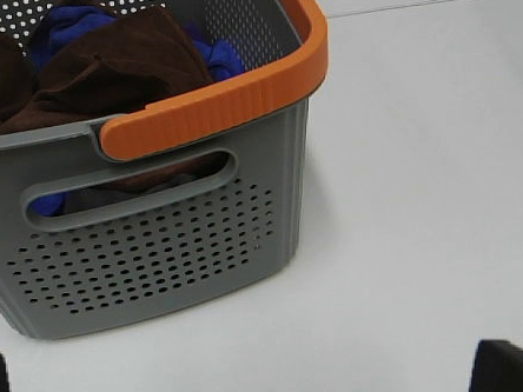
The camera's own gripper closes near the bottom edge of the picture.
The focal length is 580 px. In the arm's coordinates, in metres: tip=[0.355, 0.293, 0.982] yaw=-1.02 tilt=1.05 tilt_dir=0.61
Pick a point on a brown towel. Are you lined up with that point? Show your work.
Brown towel: pixel (104, 66)
Spot straight below the gripper: below the image
Gap right in the image ≈ -0.113 m
Gap up in the image ≈ 0.336 m
Image right, in the arm's axes = (cos(yaw), sin(yaw)) = (cos(-1.02), sin(-1.02)) = (0.523, -0.852)
Image up, in the arm's axes = (-sin(yaw), cos(yaw)) = (0.852, 0.523)
Move = gap right * image right + gap up * image up = -0.113 * (0.523, -0.852) + 0.336 * (0.852, 0.523) = (0.227, 0.272) m
New position = tip + move = (0.355, 0.293) + (0.227, 0.272) = (0.582, 0.565) m
Length of the move = sqrt(0.227^2 + 0.272^2) = 0.354 m
Lined up (within 0.02 m)? 0.354 >= 0.02, so no
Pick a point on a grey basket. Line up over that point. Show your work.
Grey basket: pixel (158, 254)
Spot straight below the gripper: below the image
Gap right in the image ≈ -0.063 m
Gap up in the image ≈ 0.176 m
Image right, in the arm's axes = (cos(yaw), sin(yaw)) = (cos(-1.02), sin(-1.02)) = (0.523, -0.852)
Image up, in the arm's axes = (-sin(yaw), cos(yaw)) = (0.852, 0.523)
Move = gap right * image right + gap up * image up = -0.063 * (0.523, -0.852) + 0.176 * (0.852, 0.523) = (0.117, 0.146) m
New position = tip + move = (0.355, 0.293) + (0.117, 0.146) = (0.472, 0.439) m
Length of the move = sqrt(0.117^2 + 0.146^2) = 0.187 m
Lined up to begin with (within 0.02 m)? 0.187 >= 0.02, so no
